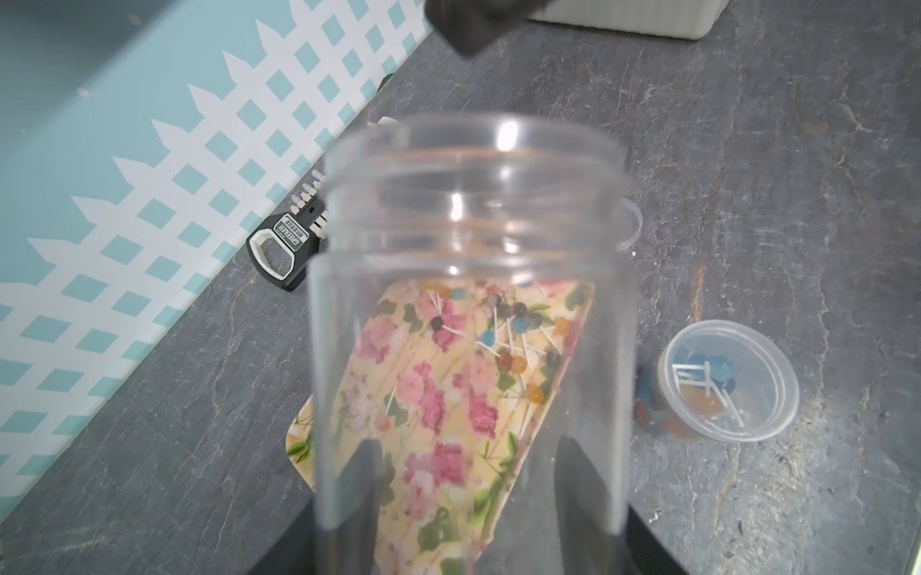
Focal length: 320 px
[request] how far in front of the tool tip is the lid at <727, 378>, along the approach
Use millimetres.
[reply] 62
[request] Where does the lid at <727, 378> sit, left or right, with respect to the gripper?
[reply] right
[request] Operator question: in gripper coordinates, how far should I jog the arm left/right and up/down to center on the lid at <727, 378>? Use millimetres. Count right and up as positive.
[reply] [133, -28]
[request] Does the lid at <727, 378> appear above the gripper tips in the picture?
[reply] yes
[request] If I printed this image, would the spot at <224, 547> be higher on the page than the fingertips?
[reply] no
